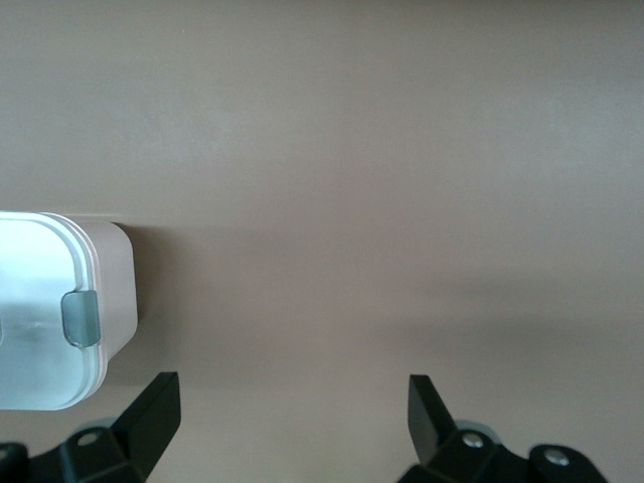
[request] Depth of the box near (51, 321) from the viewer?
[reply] roughly 430 millimetres
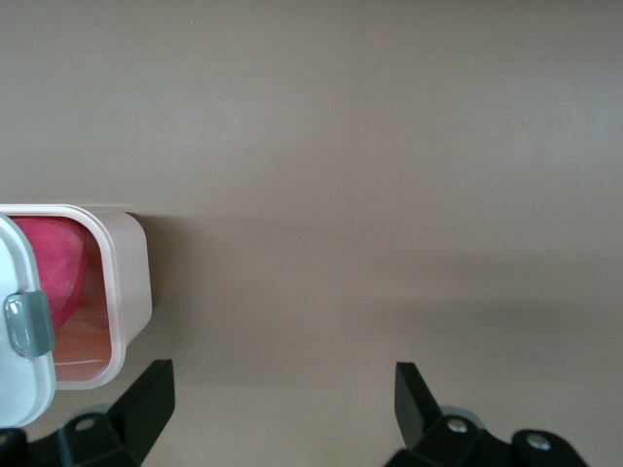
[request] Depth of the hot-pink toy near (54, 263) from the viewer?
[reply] roughly 449 millimetres
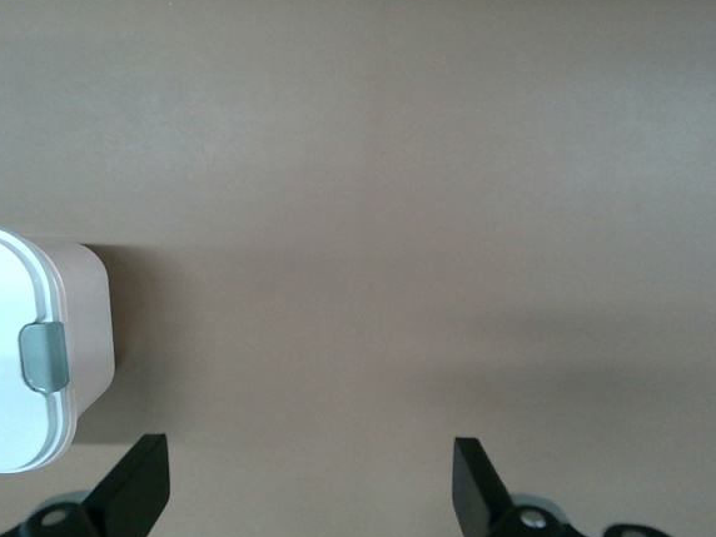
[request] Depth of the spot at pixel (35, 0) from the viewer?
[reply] roughly 535 millimetres
